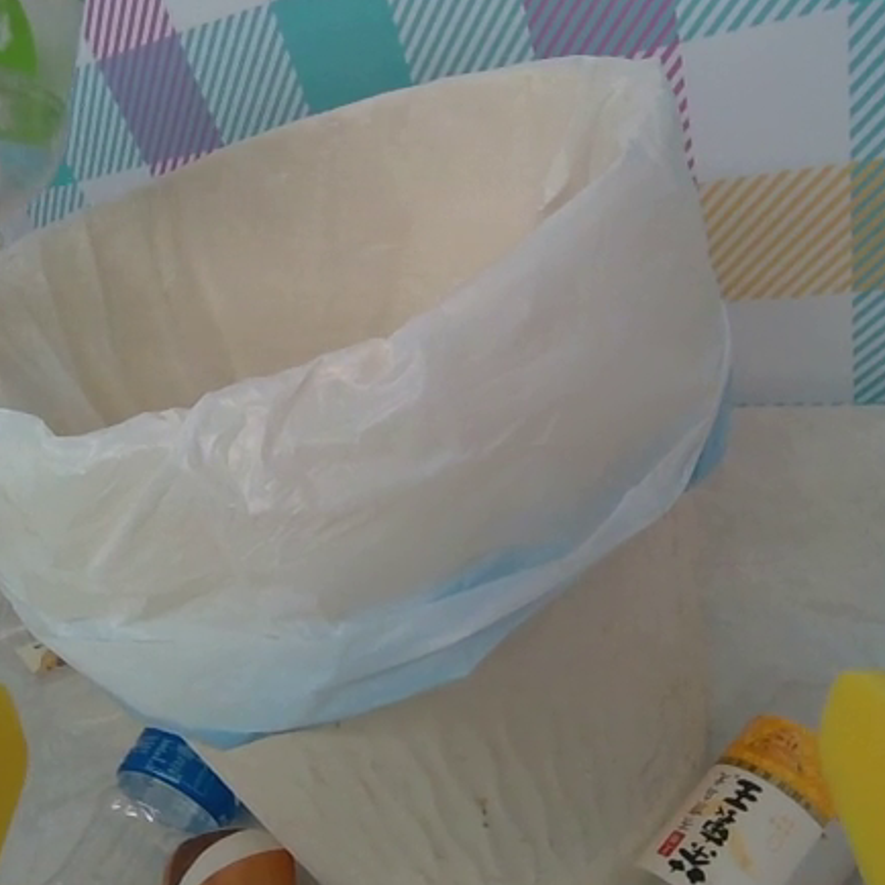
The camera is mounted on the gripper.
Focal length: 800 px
Is the yellow-capped bottle near (741, 812) left or right of the robot hand? Answer: Right.
How far must the jaws travel forward to reach the level of the bag-lined bin near (376, 437)? Give it in inches. Answer: 2.9 inches.
From the fingertips, how far forward (along the gripper axis) is the yellow-capped bottle near (741, 812)? Give it in inches. Answer: 5.2 inches.
how much do we shift the wrist sideways to center the fingers on the bag-lined bin near (376, 437)
Give it in inches. Answer: Left by 0.3 inches.
